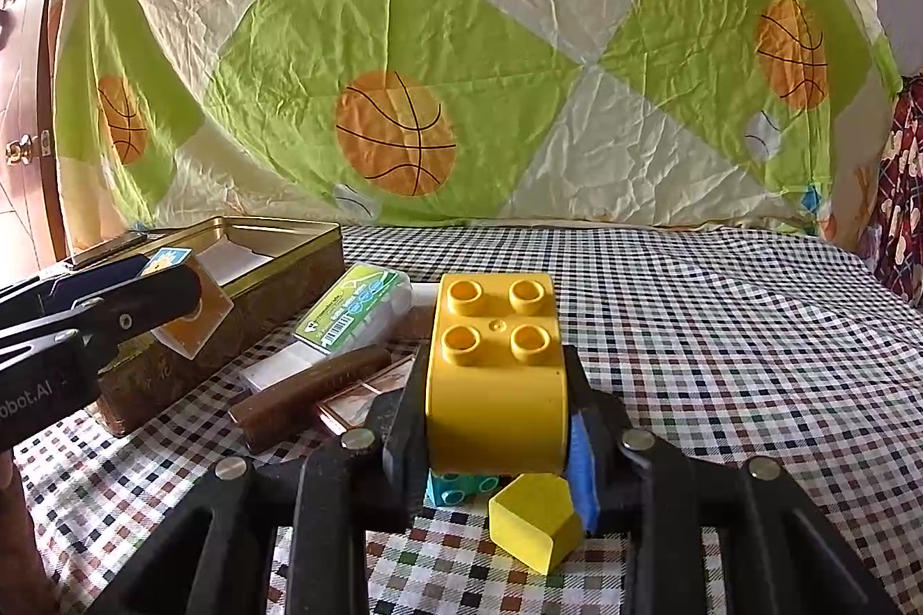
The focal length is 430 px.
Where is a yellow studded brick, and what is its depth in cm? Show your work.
Position in the image: (498, 366)
Edge pixels: (428, 374), (565, 374)
Size in pixels = 565 - 428 = 137 px
True size ~ 3.1 cm
Distance from the camera = focal length * true size / size in pixels = 430 * 3.1 / 137 = 9.7 cm
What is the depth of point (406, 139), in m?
0.504
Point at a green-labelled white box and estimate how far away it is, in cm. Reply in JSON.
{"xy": [356, 307], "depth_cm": 25.5}
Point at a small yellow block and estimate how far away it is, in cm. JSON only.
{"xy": [535, 530], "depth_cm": 11.6}
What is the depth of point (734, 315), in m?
0.312
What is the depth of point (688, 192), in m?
0.507
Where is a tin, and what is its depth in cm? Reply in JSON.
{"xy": [237, 325], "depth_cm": 25.7}
